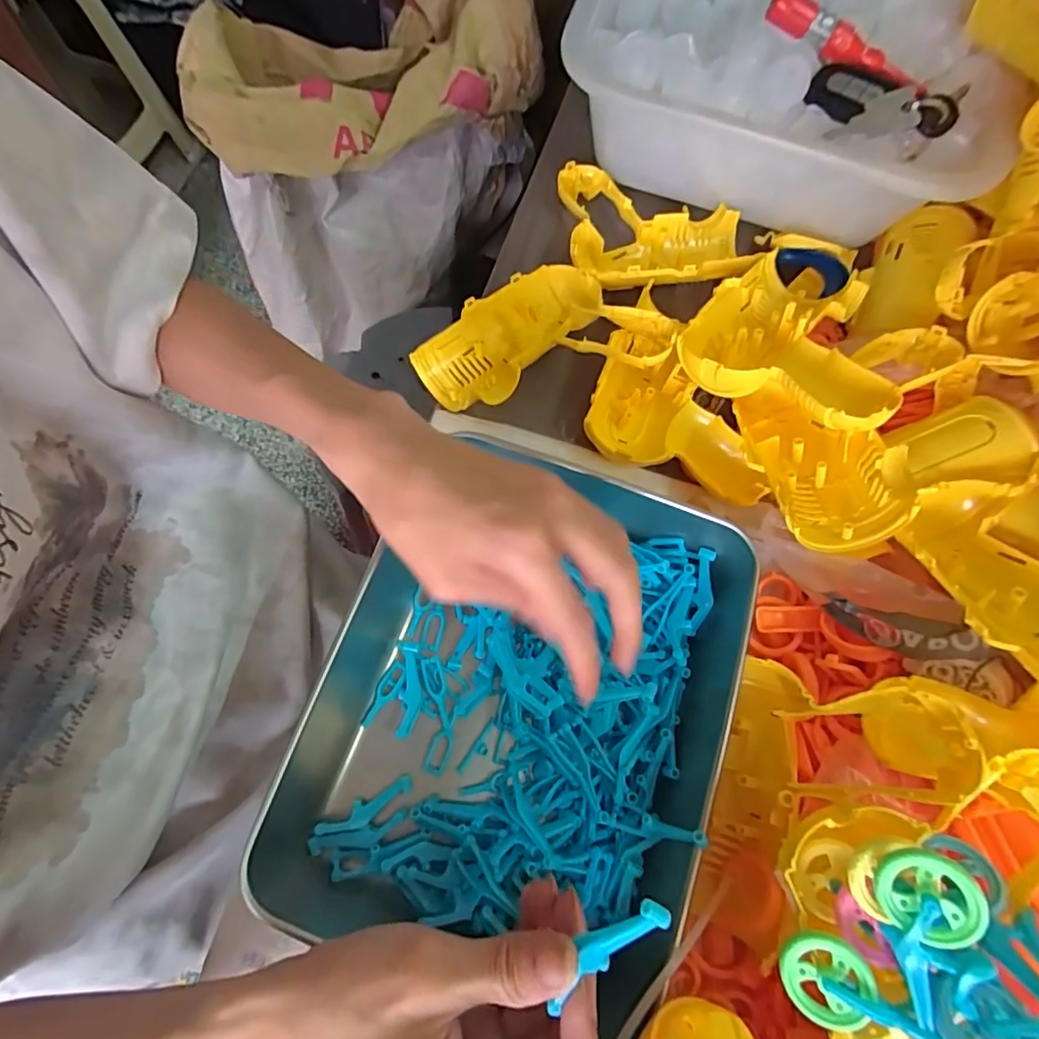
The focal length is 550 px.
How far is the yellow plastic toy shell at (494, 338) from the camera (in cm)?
37.3
